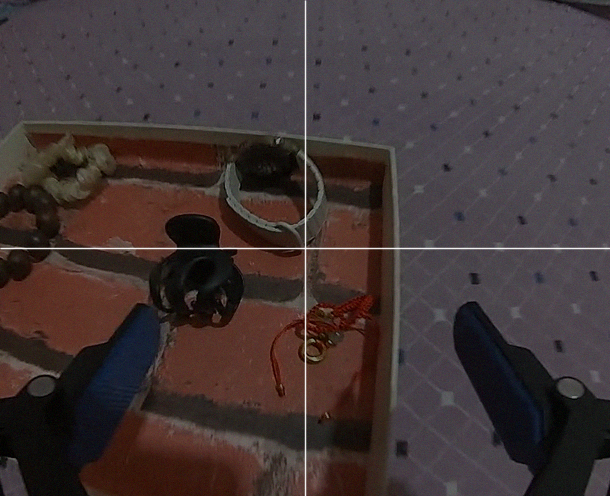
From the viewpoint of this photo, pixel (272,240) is 24 cm away.
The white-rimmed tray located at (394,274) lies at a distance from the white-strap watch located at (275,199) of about 11 cm.
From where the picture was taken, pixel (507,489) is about 15 cm away.
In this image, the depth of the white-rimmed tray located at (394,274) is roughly 19 cm.
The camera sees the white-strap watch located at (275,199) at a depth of 27 cm.
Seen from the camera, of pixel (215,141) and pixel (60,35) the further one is pixel (60,35).
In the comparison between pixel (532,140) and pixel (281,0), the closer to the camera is pixel (532,140).
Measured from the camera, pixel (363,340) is 21 cm away.
